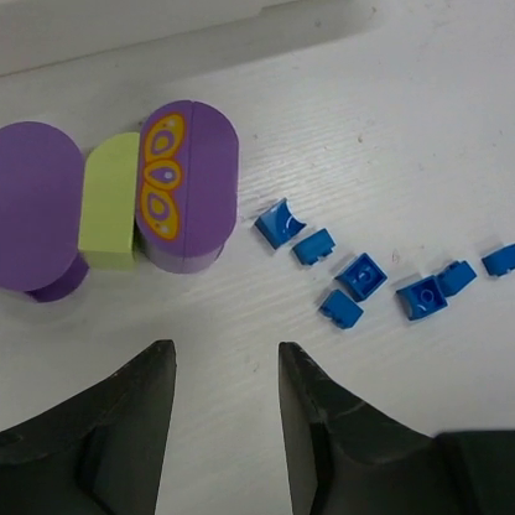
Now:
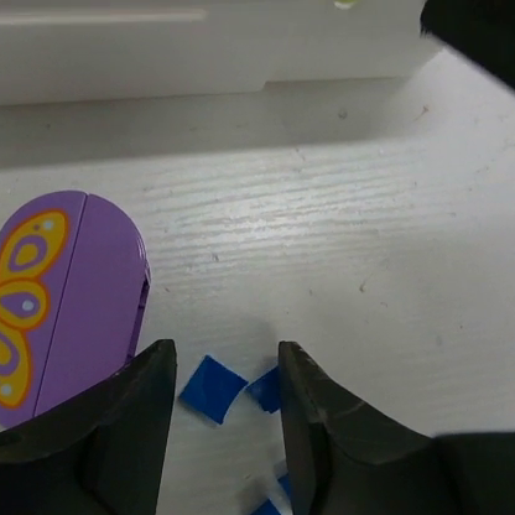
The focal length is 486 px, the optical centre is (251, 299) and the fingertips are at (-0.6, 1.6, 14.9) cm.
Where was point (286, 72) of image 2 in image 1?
out of view
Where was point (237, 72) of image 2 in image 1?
[246, 1]
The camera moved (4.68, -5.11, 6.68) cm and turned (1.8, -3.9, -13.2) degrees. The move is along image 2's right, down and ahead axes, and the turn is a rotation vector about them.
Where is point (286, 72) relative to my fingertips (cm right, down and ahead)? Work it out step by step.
In image 1: out of view, so can't triangulate
Depth by eye ≈ 15.7 cm
Right of the camera = (x - centre x) * depth / focal length = (286 - 251) * 15.7 / 486 = 1.1 cm
Down from the camera = (y - centre y) * depth / focal length = (72 - 299) * 15.7 / 486 = -7.3 cm
From the fingertips = (right, down, depth) - fingertips = (1.1, -7.3, 15.7) - (-0.6, 1.6, 14.9) = (1.7, -8.9, 0.8) cm
Between the fingers? no
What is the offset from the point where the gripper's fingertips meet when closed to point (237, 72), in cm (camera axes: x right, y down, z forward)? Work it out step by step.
In image 1: (246, 1)
Lens distortion: small
Without the rotation = (246, 1) rotated by (-1.8, 3.9, 13.2) degrees = (344, 30)
Disparity in x = 344 - 237 = 107 px
Pixels from centre = 344 - 251 = 93 px
Depth = (focal length * move right - pixels from centre * move ahead) / disparity = (486 * 4.68 - 93 * 6.68) / 107 = (2274.48 - 621.24) / 107 = 1653.24 / 107 = 15.5 cm
Right of the camera = (x - centre x) * depth / focal length = (237 - 251) * 15.5 / 486 = -0.4 cm
Down from the camera = (y - centre y) * depth / focal length = (72 - 299) * 15.5 / 486 = -7.2 cm
From the fingertips = (right, down, depth) - fingertips = (-0.4, -7.2, 15.5) - (-0.6, 1.6, 14.9) = (0.2, -8.8, 0.6) cm
Between the fingers? no
